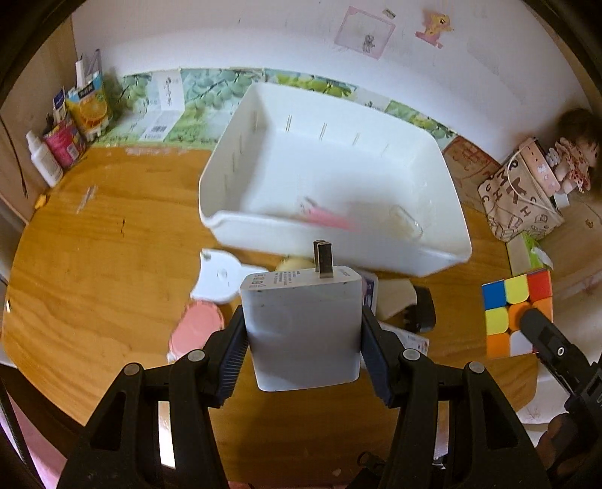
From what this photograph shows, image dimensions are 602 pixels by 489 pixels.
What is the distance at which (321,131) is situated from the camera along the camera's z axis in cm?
35.1

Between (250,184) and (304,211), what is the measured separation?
8.3 cm

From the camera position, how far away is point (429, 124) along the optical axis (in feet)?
1.07

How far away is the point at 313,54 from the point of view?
25.2cm

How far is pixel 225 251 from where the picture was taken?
0.26 metres

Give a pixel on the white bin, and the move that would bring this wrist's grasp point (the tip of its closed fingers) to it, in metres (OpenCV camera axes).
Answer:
(338, 173), offset (0.057, -0.156, 0.210)

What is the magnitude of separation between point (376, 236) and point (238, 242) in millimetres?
141

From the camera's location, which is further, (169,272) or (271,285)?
(169,272)

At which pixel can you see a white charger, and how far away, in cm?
[301,323], 9.5 cm

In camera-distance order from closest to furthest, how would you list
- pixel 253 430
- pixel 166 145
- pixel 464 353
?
pixel 253 430 → pixel 464 353 → pixel 166 145

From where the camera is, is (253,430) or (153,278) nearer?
(253,430)

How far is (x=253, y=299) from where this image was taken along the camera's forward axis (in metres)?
0.09

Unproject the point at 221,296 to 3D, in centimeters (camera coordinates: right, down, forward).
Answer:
(-8.1, 4.5, 22.1)

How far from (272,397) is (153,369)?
0.579ft

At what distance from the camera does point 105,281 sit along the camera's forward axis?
209 millimetres

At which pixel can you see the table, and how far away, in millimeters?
[112, 233], 233 millimeters

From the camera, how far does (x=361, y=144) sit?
365mm

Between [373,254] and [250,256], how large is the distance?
0.14 metres

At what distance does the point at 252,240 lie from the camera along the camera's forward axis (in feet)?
0.76

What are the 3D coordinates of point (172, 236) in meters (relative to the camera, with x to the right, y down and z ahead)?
(-0.158, -0.020, 0.252)
